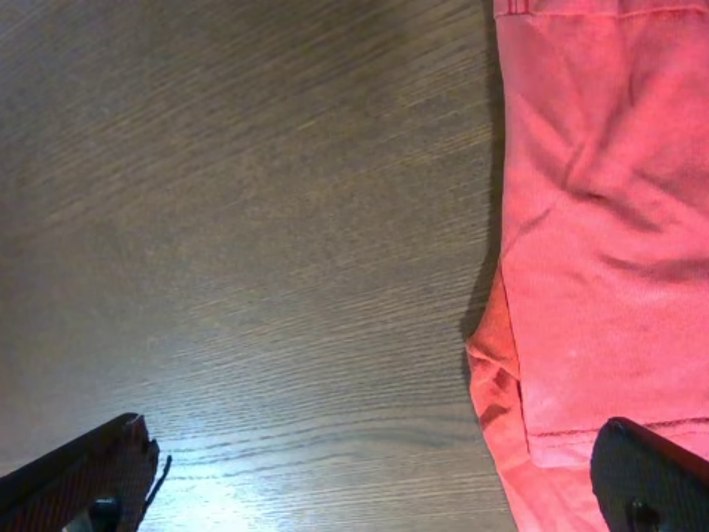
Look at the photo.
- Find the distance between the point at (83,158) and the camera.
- It's about 269 millimetres away.
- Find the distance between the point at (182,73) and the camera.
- It's about 236 millimetres away.
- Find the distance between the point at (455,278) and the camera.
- It's about 217 millimetres away.
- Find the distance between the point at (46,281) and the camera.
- It's about 302 millimetres away.
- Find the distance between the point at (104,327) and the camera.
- It's about 296 millimetres away.
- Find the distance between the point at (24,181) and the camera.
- It's about 287 millimetres away.
